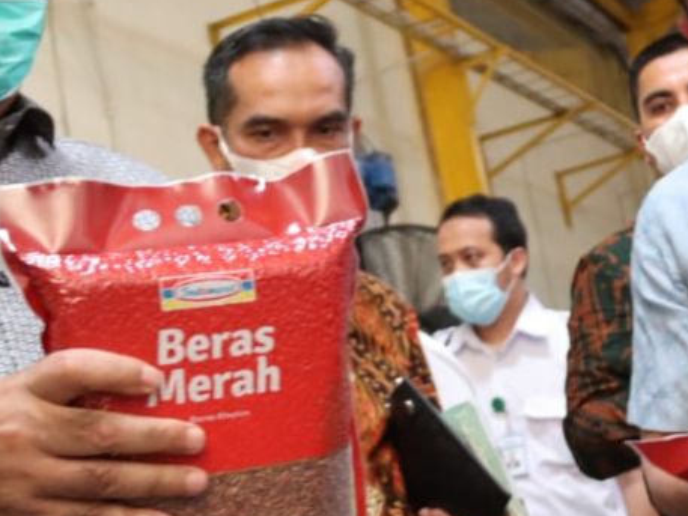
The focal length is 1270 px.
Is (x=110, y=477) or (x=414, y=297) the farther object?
(x=414, y=297)

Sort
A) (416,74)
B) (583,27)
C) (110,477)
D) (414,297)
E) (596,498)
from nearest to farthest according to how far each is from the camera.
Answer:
(110,477), (596,498), (414,297), (416,74), (583,27)

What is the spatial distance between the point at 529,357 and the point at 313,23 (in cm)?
172

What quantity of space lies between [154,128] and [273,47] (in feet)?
12.2

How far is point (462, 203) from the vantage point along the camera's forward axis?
4.24 m

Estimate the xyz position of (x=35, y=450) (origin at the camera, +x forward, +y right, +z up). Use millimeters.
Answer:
(855, -203, -127)

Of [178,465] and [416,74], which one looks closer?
[178,465]

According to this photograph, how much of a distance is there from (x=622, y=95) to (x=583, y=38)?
3.54 feet

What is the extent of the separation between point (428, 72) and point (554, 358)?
4725 millimetres

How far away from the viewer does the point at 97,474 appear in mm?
858

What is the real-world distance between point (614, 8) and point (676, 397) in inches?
449

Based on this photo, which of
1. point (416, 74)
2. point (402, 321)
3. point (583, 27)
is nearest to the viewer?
point (402, 321)

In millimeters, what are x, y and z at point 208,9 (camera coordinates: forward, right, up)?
(6521, -686, 1267)

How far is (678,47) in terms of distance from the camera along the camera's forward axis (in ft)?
8.82

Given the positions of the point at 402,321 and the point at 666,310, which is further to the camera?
the point at 402,321

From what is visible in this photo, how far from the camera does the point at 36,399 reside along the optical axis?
852mm

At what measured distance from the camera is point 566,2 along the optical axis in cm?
1160

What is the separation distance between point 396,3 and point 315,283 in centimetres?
642

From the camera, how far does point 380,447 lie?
1884mm

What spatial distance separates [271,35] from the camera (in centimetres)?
224

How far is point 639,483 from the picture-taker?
10.5ft

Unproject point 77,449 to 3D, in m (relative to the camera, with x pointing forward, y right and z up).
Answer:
(0.85, -0.17, -0.13)

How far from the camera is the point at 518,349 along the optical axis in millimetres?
3799
